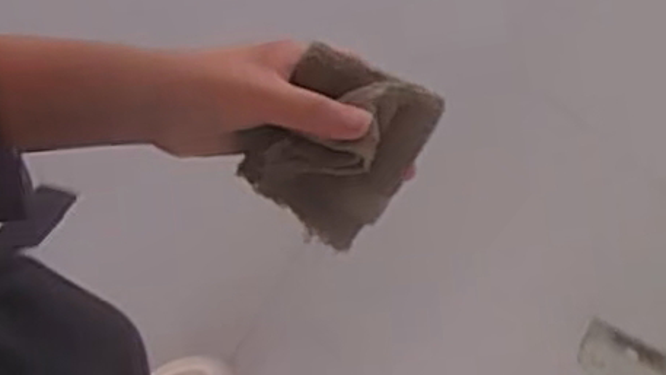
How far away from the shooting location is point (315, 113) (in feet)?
1.611

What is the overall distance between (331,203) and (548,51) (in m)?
1.373

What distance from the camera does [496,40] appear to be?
1827 millimetres

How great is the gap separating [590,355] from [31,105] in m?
0.316

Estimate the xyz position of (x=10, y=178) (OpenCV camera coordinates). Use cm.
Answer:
(-16.0, -0.4, 48.3)

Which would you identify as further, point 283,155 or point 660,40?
point 660,40

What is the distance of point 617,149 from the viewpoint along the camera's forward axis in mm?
1836

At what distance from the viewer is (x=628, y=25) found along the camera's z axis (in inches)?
70.10

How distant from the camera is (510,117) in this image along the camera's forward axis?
191.7cm

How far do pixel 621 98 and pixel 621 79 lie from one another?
0.037 meters

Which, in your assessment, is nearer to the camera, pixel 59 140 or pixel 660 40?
pixel 59 140

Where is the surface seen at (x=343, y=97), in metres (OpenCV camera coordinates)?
(0.005, -0.048, 0.512)

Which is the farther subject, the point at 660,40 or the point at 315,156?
the point at 660,40

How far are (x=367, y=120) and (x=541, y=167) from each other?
1487 millimetres

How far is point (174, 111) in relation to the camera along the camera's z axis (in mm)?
506

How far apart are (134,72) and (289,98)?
0.273ft

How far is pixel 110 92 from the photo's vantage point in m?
0.502

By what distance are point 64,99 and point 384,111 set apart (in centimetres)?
16.6

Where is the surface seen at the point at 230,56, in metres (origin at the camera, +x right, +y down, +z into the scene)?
(-0.054, -0.070, 0.513)

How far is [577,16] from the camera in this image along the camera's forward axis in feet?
5.888

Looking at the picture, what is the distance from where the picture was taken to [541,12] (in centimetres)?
179.7
